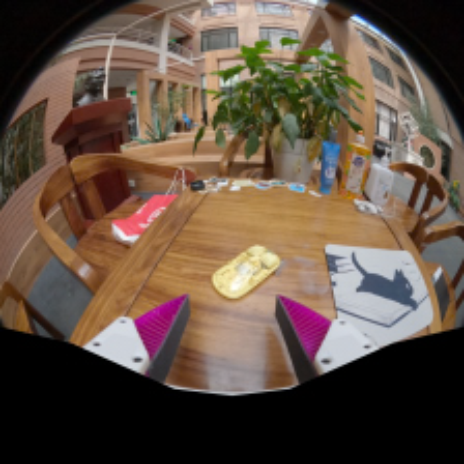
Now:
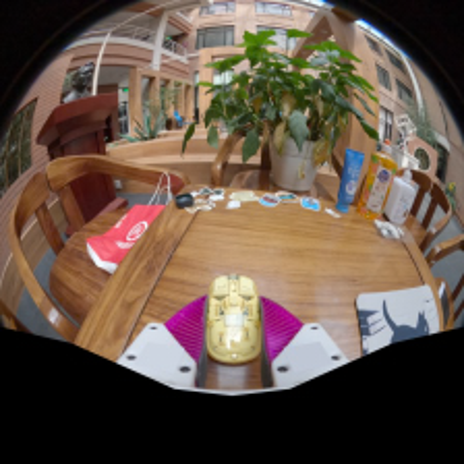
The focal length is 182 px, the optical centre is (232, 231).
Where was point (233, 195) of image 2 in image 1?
[235, 182]
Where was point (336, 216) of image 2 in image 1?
[318, 196]
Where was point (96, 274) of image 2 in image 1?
[118, 250]
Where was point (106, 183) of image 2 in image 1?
[122, 182]
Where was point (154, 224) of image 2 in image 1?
[174, 201]
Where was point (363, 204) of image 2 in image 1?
[343, 186]
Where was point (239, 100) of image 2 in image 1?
[242, 105]
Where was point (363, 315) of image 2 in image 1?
[331, 258]
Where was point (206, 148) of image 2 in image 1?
[214, 149]
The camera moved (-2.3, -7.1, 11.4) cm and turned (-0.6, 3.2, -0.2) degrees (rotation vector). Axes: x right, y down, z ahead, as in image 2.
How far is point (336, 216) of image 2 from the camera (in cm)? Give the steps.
In image 1: (318, 196)
Lens distortion: too large to triangulate
Depth by eye ≈ 37.9 cm
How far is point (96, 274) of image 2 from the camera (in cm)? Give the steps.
In image 1: (118, 250)
Lens distortion: too large to triangulate
Depth by eye ≈ 42.7 cm
